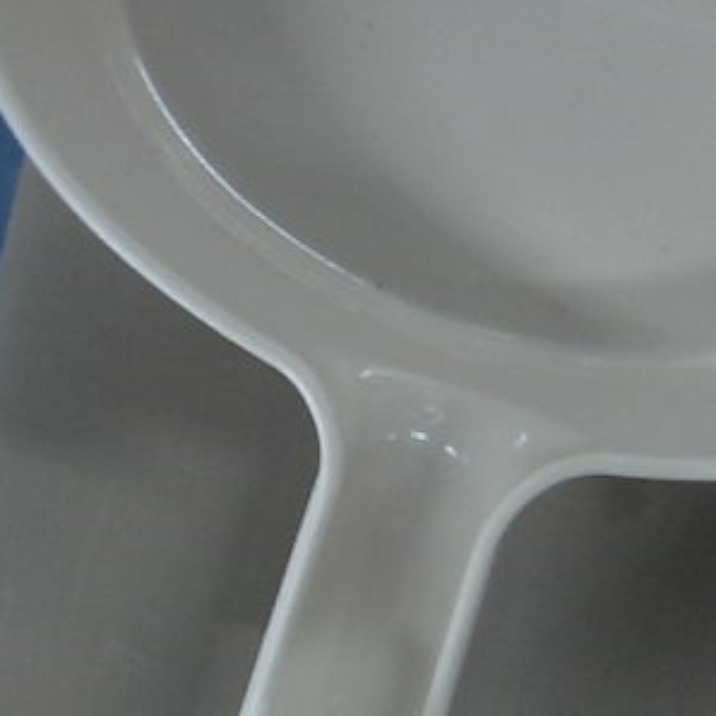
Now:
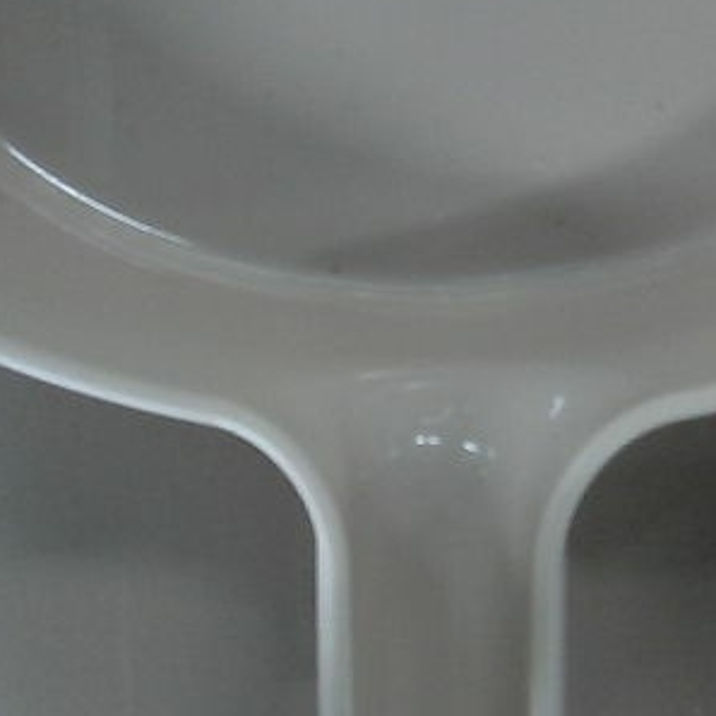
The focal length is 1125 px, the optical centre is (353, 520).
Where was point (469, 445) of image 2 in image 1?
[449, 448]
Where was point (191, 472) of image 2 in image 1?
[210, 401]
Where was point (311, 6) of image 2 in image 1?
[449, 76]
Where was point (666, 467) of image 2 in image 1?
[587, 538]
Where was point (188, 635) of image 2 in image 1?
[154, 535]
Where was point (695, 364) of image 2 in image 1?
[646, 445]
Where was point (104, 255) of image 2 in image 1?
[216, 201]
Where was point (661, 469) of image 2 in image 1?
[583, 538]
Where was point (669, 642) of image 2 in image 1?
[539, 681]
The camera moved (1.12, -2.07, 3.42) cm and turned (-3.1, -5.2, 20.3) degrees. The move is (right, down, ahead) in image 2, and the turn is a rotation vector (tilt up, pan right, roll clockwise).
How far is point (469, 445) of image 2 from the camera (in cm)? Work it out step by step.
Same point in image 1: (449, 448)
Lens distortion: small
Corrected for the turn = (449, 448) rotated by (3.1, 5.2, -20.3) degrees = (509, 339)
Disparity in y = 339 − 445 = -106 px
Pixels from centre = 339 − 520 = -181 px
Depth = (focal length × move down − pixels from centre × move ahead) ÷ disparity = (1125 × (-2.07) − (-181) × 3.42) ÷ (-106) = (-2328.75 − (-619.02)) ÷ (-106) = -1709.73 ÷ (-106) = 16.1 cm
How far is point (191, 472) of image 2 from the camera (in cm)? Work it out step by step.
Same point in image 1: (210, 401)
Lens distortion: small
Corrected for the turn = (210, 401) rotated by (3.1, 5.2, -20.3) degrees = (267, 381)
Disparity in y = 381 − 472 = -91 px
Pixels from centre = 381 − 520 = -139 px
Depth = (focal length × move down − pixels from centre × move ahead) ÷ disparity = (1125 × (-2.07) − (-139) × 3.42) ÷ (-91) = (-2328.75 − (-475.38)) ÷ (-91) = -1853.37 ÷ (-91) = 20.4 cm
